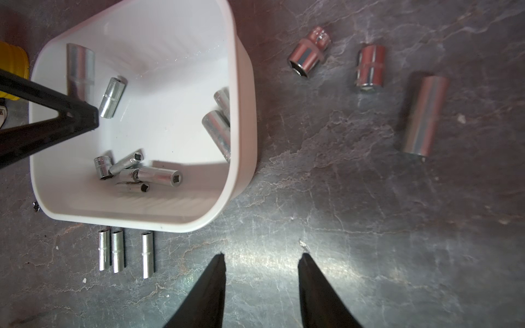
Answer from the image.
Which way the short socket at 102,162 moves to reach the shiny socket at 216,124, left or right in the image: right.
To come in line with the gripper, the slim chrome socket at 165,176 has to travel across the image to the right.
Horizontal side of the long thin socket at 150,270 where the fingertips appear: right
